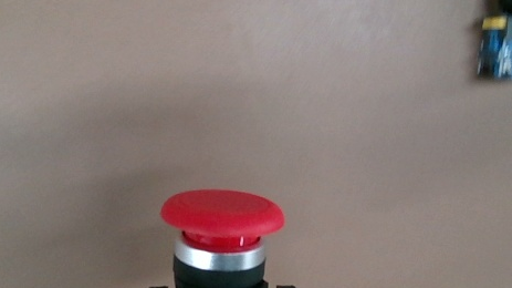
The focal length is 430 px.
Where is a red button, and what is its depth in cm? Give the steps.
Position in the image: (218, 219)
Endpoints: (165, 220), (283, 220)
Apparent span = 283 - 165 = 118 px
True span ≈ 3.6 cm
Depth = focal length * true span / apparent span = 430 * 3.6 / 118 = 13.1 cm
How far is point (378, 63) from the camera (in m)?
0.30
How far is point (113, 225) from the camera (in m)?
0.32
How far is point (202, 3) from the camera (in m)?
0.29
